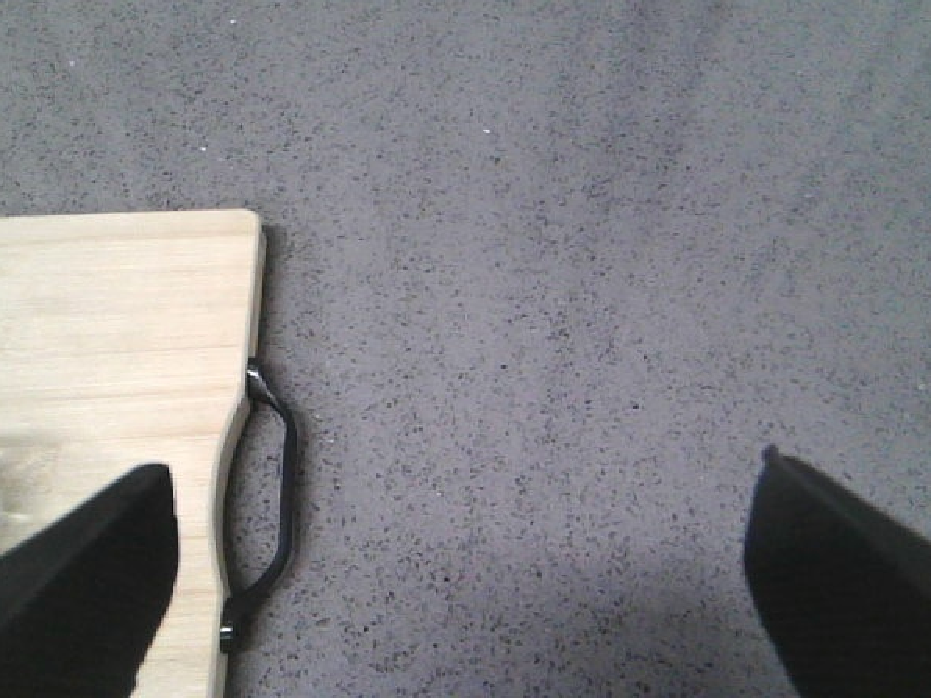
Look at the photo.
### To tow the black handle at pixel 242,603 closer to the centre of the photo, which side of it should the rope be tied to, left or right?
right

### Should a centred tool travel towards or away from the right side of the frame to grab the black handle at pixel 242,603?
away from

